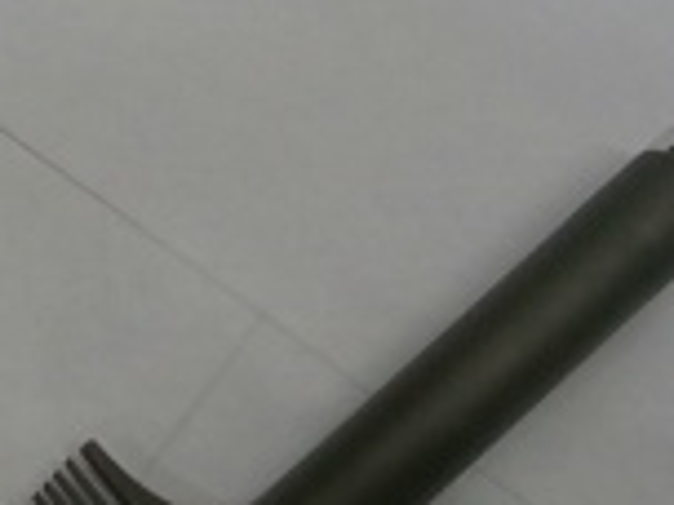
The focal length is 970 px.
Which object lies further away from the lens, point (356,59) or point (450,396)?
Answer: I'd go with point (356,59).
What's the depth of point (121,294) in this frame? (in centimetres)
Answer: The camera is 17 cm from point (121,294).
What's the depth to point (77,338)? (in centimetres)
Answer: 17 cm from the camera.
